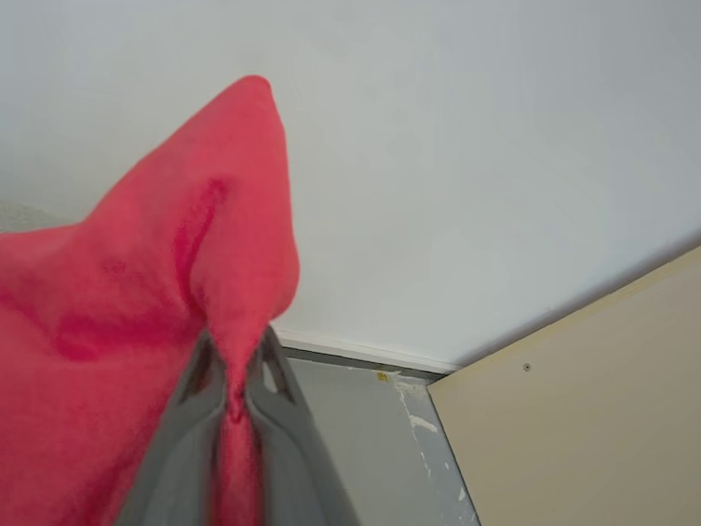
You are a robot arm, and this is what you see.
I need the actual distance from point (600, 423) to point (466, 224), not the on-screen one. Measure in centimeters.
46.8
Estimate the real-world distance between point (664, 287) and point (453, 64). Measure in centimeters.
60.2
How far is point (78, 59) located from point (683, 500) (centimeters)?
96.1
What depth would a depth sensor at the camera report for point (78, 59) (centimeters)?
32.5
whether point (683, 500) is farther from the viewer than point (466, 224)
Yes.
depth check: point (600, 423) beyond point (453, 64)?
Yes.
depth from camera for point (664, 287)
Measure in centimeters.
83.9
What's the camera's distance to point (254, 58) (centimeters)?
37.9
